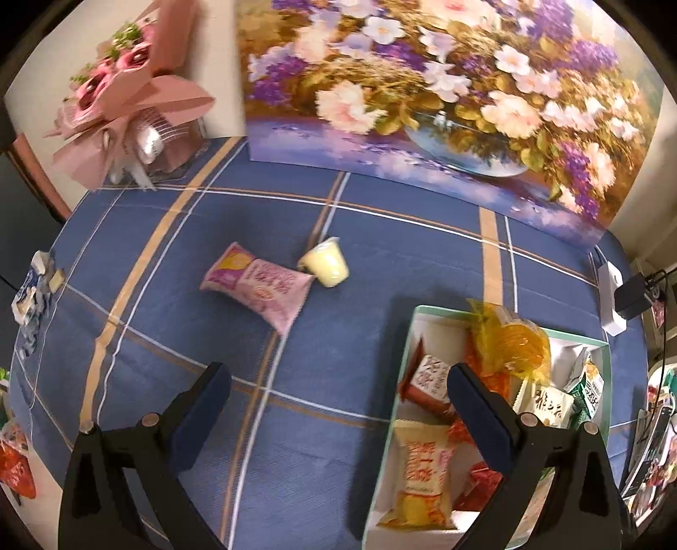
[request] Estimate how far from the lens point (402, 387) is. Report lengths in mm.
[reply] It's roughly 191 millimeters from the lens.
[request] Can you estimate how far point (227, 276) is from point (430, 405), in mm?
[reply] Roughly 212 millimeters.
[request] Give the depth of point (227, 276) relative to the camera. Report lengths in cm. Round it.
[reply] 23 centimeters or so.
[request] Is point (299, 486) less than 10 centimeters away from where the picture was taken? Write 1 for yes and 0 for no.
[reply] 0
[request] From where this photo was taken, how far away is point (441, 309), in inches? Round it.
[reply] 9 inches.
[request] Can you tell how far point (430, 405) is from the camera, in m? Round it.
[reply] The depth is 0.19 meters.
